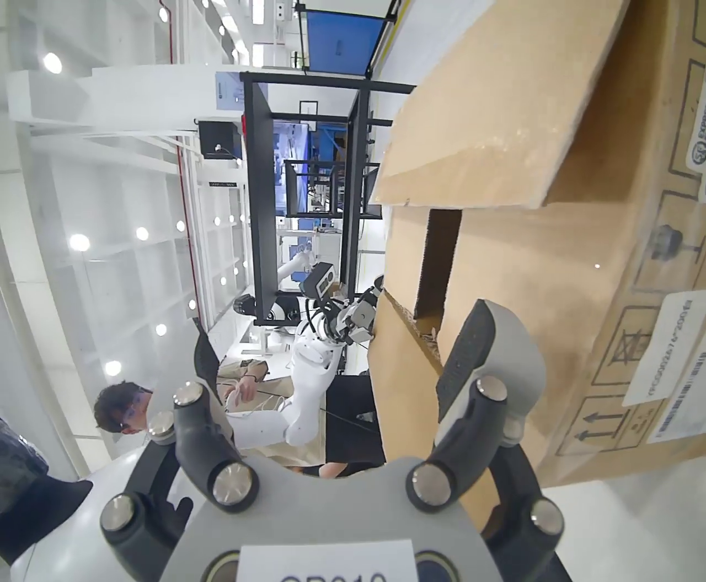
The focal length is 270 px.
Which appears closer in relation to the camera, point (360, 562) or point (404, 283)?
point (360, 562)

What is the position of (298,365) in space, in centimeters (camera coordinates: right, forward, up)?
(-11.1, 63.6, -17.9)

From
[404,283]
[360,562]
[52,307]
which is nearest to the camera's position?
[360,562]

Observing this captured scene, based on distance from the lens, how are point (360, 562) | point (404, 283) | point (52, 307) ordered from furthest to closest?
point (52, 307) > point (404, 283) > point (360, 562)

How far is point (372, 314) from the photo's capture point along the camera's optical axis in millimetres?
466

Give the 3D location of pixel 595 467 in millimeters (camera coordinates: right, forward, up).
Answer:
(122, 119, -85)

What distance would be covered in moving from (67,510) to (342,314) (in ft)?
1.62

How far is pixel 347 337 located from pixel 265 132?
84.9cm

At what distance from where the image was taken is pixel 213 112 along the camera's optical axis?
3.18 metres

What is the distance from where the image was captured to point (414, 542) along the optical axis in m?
0.05

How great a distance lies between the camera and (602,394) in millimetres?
105

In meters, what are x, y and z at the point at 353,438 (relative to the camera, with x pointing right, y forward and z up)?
(0.027, 0.897, -0.499)

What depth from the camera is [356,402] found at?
3.130 feet

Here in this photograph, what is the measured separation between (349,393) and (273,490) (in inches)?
38.34

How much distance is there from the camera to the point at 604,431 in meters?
0.11

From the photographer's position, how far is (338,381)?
1009 millimetres

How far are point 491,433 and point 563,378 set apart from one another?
0.256ft

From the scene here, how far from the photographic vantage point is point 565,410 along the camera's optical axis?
10.8cm

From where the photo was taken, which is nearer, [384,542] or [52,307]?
[384,542]

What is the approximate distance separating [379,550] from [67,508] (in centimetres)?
56.1

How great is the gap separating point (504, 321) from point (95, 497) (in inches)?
22.49

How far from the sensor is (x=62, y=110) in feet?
8.86
